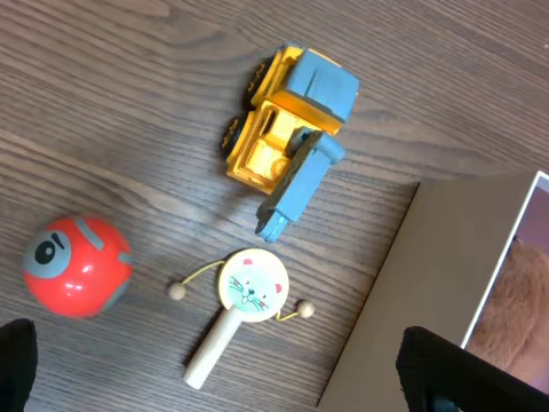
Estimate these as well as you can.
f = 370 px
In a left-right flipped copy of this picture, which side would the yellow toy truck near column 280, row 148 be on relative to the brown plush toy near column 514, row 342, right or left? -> Right
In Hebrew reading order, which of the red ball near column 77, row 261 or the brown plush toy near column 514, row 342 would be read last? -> The red ball
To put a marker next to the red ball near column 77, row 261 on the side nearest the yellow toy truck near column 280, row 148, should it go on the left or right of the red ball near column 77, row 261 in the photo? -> Right
